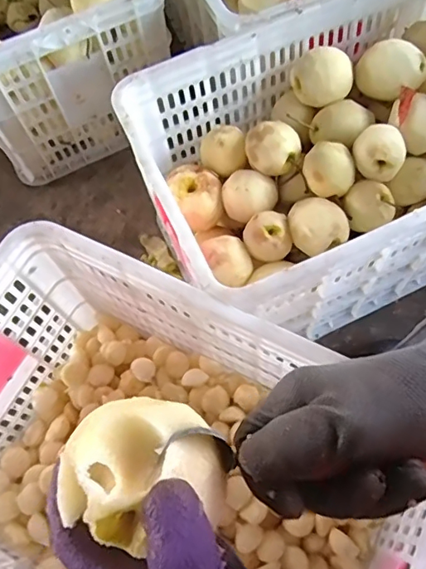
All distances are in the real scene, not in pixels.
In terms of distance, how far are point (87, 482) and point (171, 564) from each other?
51mm

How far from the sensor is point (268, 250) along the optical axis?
71.6cm

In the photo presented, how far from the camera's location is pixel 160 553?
0.220 m

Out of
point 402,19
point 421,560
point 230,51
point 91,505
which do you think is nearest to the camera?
point 91,505

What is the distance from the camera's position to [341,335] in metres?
0.822

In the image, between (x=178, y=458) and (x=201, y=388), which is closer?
(x=178, y=458)

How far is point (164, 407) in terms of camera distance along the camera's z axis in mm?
268

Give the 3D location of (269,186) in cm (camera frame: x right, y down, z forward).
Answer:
(8.4, -14.5, 75.3)

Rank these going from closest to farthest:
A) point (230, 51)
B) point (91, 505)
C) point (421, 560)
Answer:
point (91, 505) → point (421, 560) → point (230, 51)

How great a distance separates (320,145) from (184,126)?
210mm

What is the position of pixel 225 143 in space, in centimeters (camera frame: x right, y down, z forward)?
(1.8, -21.0, 75.5)

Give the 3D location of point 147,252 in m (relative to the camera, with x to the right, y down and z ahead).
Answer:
(-0.113, -0.058, 0.904)

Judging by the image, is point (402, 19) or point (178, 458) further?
point (402, 19)

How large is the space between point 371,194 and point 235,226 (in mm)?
220

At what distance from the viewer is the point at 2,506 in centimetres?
67.5

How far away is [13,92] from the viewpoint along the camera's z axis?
794mm

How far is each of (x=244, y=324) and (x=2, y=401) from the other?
36.5 centimetres

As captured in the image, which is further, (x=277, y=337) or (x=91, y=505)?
(x=277, y=337)

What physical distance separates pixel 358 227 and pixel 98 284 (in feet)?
1.200

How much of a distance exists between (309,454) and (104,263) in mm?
387

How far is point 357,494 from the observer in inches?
10.07

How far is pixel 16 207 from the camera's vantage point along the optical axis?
3.180 ft

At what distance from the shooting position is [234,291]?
1.776 ft
